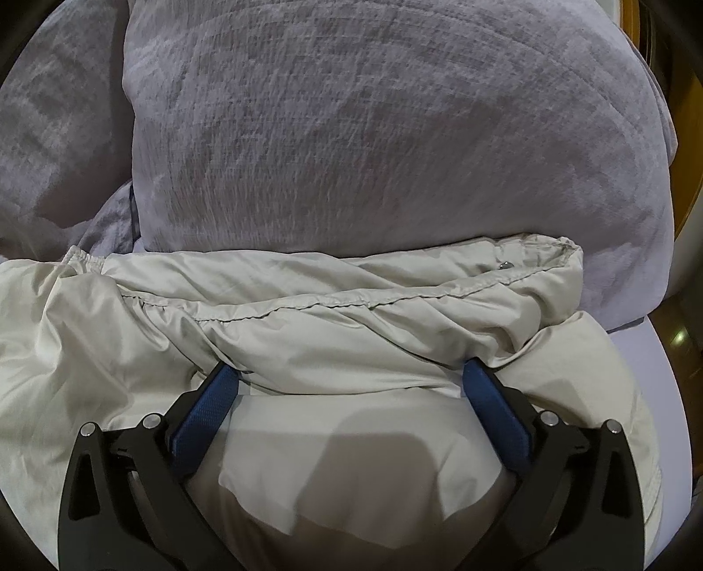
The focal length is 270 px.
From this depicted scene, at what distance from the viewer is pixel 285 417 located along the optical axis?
0.331ft

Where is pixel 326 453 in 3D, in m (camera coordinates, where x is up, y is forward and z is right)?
(-0.064, 0.089, -0.010)

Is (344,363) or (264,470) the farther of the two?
(344,363)

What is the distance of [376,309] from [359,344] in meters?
0.016

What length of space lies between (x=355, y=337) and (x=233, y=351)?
52mm

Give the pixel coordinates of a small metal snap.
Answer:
(505, 265)

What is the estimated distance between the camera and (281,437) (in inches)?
3.65

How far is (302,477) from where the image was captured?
80 mm

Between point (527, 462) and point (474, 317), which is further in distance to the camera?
point (474, 317)

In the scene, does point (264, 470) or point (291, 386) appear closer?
point (264, 470)

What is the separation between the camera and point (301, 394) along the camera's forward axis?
111mm

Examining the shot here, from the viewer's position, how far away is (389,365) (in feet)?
0.361

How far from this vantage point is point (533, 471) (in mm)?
44

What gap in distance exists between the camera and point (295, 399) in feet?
0.357

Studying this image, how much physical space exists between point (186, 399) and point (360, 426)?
0.068 meters

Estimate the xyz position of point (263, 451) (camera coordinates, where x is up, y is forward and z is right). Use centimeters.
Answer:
(-6.4, 8.7, -3.4)

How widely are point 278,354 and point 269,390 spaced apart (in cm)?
2.2

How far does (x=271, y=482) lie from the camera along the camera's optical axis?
77 millimetres
